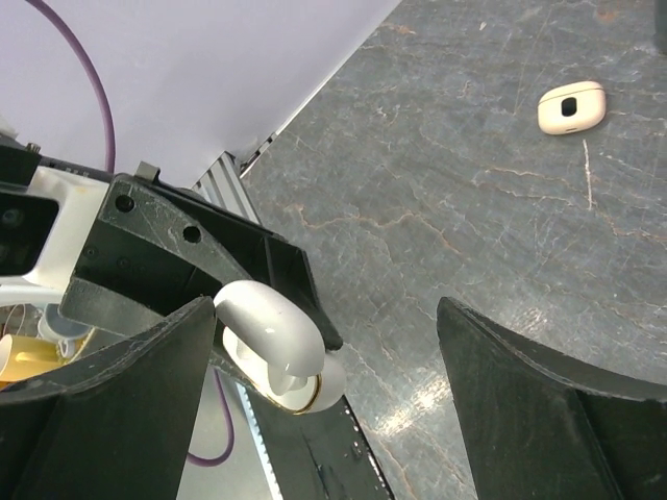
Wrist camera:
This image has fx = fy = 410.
Distance of the surface at (224, 107) relative to the surface at (278, 260) (centimeters)? Format: JSON
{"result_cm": 51.1}
Looking at this photo, what's the depth of the surface at (238, 254) (centimeters)? Format: JSON
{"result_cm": 21.2}
nearer the camera? the surface at (195, 372) or the surface at (95, 409)
Format: JSON
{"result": "surface at (95, 409)"}
What is the depth value of the surface at (606, 126) (centimeters)? Format: JSON
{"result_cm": 35.8}
distance camera the surface at (603, 470)
Give it in centimeters. Format: JSON
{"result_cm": 6.1}
Ranking the surface at (278, 260) and the surface at (224, 107) by distance from the camera, which comes out farther? Format: JSON
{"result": "surface at (224, 107)"}
